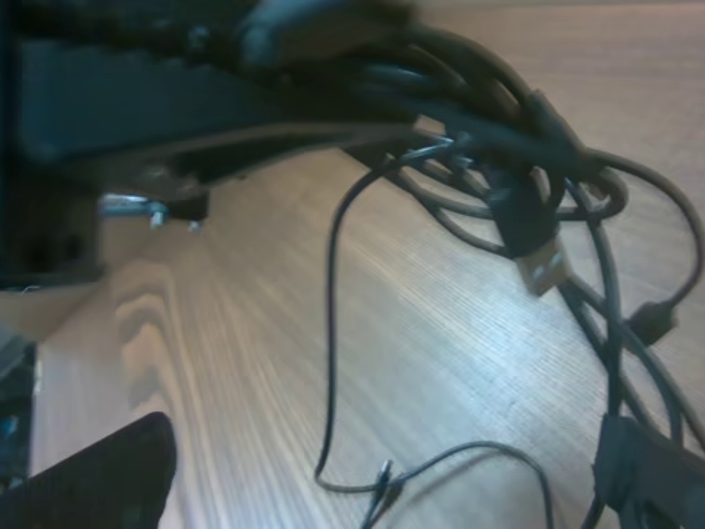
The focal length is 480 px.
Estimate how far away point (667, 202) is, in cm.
31.9
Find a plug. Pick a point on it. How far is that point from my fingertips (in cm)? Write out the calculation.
Where the fingertips would meet: pixel (392, 438), depth ≈ 9.5 cm
Plug: pixel (651, 322), depth ≈ 27.6 cm
Forward = object depth − fingertip depth = 27.6 − 9.5 = 18.1 cm
Right of the fingertips ≈ 15.1 cm
Down from the fingertips ≈ 0.0 cm
Distance = √(forward² + right² + down²) = √(18.1² + 15.1² + 0.0²) = 23.6 cm
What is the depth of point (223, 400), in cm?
42.7
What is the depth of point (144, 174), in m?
0.114
